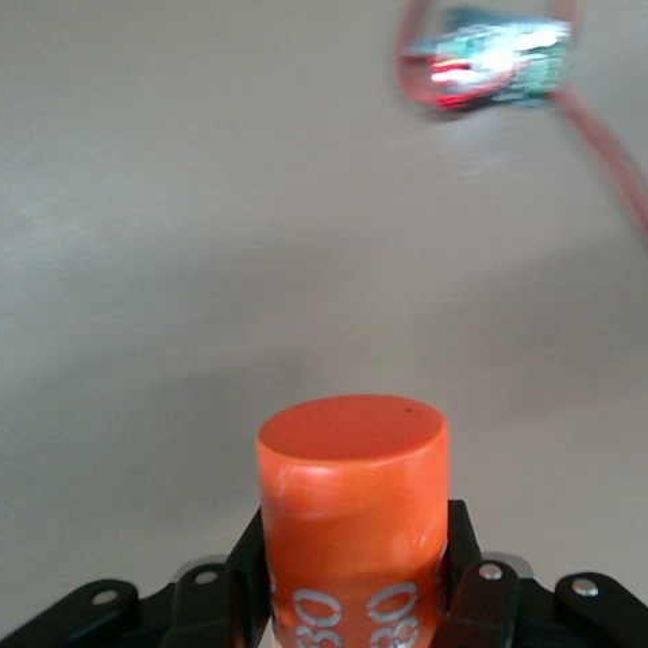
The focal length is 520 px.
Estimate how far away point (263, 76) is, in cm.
23.2
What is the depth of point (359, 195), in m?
0.250
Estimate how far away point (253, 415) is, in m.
0.280
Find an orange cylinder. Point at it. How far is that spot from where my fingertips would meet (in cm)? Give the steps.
Where the fingertips would meet: pixel (364, 527), depth ≈ 16.4 cm
Orange cylinder: pixel (353, 466), depth ≈ 10.7 cm
Ahead = object depth − fingertip depth = 10.7 − 16.4 = -5.7 cm
Right of the fingertips ≈ 0.1 cm
Down from the fingertips ≈ -3.4 cm
Straight-line distance = √(ahead² + right² + down²) = √((-5.7)² + 0.1² + (-3.4)²) = 6.6 cm
